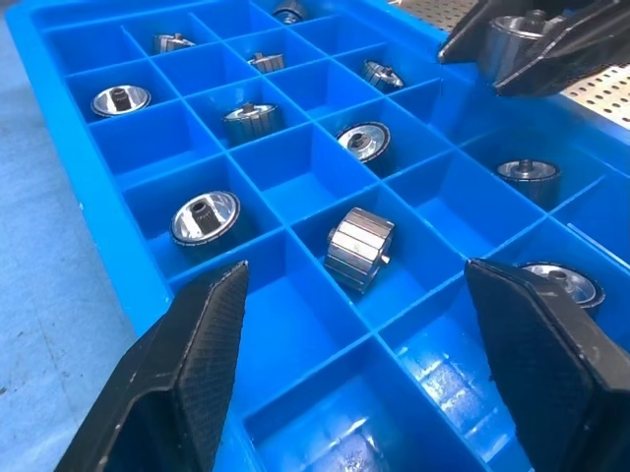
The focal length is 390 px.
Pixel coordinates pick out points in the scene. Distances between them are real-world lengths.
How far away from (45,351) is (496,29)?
0.243 metres

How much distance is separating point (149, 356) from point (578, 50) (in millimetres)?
172

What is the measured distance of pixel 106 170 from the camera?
155 millimetres

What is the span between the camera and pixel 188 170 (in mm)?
184

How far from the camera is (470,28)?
6.81 inches

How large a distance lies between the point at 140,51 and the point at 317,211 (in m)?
0.182

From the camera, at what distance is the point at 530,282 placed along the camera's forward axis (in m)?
0.079

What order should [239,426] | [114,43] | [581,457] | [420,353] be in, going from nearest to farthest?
[581,457] → [239,426] → [420,353] → [114,43]

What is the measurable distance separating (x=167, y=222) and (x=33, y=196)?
100 mm

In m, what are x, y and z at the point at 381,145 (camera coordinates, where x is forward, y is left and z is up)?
(0.213, -0.036, 0.053)

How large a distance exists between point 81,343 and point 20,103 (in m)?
0.212

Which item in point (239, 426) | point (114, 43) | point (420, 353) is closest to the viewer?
point (239, 426)

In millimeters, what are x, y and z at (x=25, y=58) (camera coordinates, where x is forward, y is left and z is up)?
(206, 158, 99)

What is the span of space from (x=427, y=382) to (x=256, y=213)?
106 millimetres

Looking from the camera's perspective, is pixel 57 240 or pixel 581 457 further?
pixel 57 240

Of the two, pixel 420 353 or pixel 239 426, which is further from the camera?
pixel 420 353

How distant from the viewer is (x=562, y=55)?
0.142 metres

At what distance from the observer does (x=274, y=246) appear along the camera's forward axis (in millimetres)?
166

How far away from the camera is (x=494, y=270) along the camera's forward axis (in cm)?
9.1

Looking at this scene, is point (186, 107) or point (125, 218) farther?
point (186, 107)

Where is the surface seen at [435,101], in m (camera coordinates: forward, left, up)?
(0.257, -0.080, 0.093)

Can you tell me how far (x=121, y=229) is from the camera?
134mm

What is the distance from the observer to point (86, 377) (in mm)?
163
